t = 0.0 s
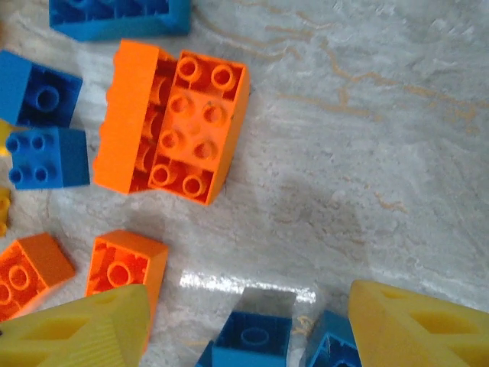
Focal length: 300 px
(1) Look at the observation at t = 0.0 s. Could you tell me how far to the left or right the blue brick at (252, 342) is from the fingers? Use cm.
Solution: 0.2cm right
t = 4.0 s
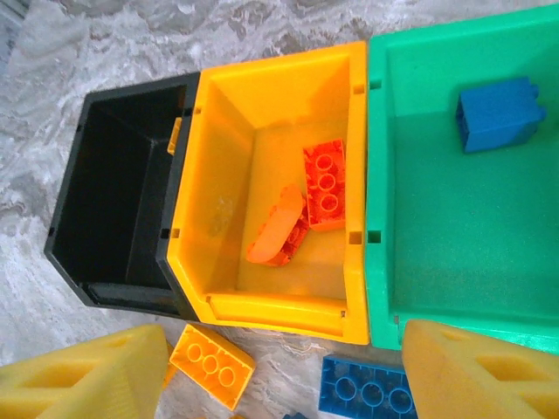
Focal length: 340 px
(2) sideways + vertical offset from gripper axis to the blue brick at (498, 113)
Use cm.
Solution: 13.3cm right and 3.7cm up
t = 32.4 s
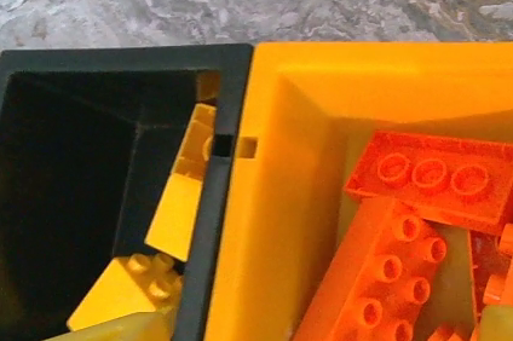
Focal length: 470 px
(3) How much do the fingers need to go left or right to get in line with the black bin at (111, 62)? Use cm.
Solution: 7.7cm left
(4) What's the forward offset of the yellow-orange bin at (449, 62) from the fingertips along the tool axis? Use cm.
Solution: 5.9cm
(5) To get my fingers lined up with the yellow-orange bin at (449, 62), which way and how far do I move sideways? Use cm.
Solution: 3.5cm right
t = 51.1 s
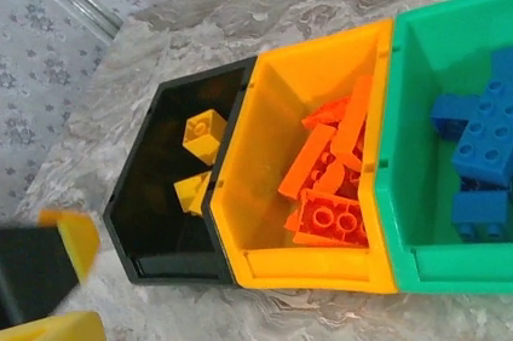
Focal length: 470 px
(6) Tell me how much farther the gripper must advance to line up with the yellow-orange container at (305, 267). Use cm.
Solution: 17.7cm
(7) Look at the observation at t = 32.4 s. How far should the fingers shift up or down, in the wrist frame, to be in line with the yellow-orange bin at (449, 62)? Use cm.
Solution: 3.9cm up
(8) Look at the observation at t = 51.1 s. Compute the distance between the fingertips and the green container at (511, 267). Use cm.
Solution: 17.9cm
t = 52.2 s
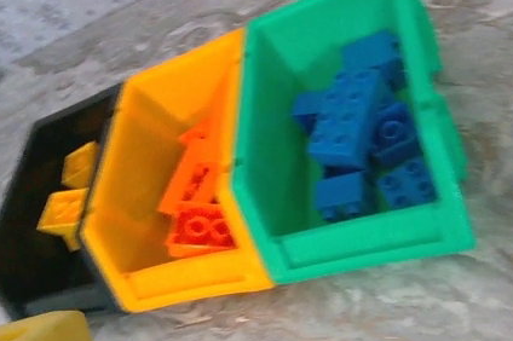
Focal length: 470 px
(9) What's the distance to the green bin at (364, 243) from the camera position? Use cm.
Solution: 25.6cm
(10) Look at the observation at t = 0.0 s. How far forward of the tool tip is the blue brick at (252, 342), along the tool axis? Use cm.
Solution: 1.9cm
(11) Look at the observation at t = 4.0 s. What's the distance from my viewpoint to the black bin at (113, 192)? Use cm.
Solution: 31.2cm
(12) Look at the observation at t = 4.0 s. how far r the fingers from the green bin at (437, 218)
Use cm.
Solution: 17.9cm
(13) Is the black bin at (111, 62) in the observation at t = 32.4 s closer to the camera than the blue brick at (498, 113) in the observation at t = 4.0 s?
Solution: yes
